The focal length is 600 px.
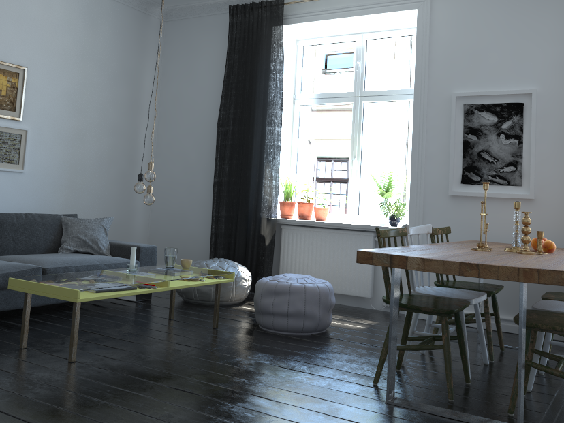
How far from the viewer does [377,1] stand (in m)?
5.49

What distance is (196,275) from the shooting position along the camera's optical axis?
9122mm

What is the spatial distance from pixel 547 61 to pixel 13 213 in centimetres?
460

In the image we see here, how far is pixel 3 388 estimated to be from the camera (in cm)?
289

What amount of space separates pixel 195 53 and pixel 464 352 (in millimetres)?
4647

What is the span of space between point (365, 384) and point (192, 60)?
4567 mm

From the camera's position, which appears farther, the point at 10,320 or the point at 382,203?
the point at 382,203

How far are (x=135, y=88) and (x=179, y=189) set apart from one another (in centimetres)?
124

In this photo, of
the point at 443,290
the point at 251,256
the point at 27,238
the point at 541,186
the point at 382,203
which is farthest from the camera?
the point at 251,256

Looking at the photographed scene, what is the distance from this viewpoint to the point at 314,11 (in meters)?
5.85

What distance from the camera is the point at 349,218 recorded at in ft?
20.2

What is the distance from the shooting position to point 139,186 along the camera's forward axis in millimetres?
3902

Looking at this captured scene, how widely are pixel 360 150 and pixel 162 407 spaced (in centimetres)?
391

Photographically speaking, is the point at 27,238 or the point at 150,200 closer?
the point at 150,200

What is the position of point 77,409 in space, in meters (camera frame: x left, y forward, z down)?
(0.87, 2.67, 0.83)

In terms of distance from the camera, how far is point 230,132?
6200 millimetres

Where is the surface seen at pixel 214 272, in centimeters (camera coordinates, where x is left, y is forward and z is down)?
(103, 932, 91)

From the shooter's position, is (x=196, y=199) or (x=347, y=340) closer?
(x=347, y=340)

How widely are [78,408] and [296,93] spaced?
14.8 ft

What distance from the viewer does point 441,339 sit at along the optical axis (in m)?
3.40

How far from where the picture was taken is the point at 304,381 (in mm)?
3277

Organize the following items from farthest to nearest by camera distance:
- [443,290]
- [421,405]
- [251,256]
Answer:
[251,256]
[443,290]
[421,405]

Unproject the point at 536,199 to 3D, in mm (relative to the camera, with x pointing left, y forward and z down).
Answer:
(-2036, 4771, -93)
